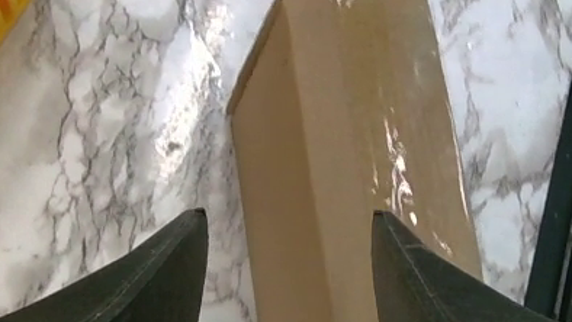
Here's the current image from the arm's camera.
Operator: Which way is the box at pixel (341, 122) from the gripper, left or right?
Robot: right
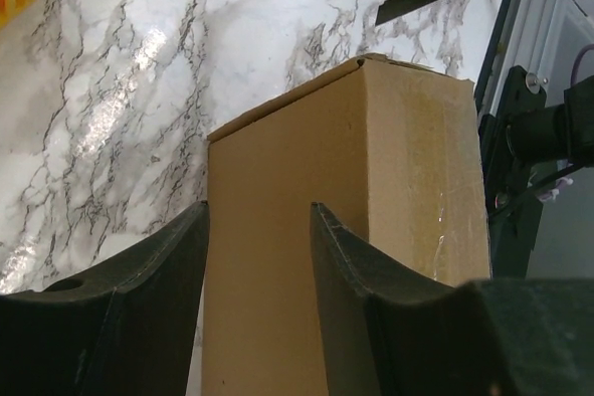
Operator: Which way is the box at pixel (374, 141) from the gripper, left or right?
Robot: right
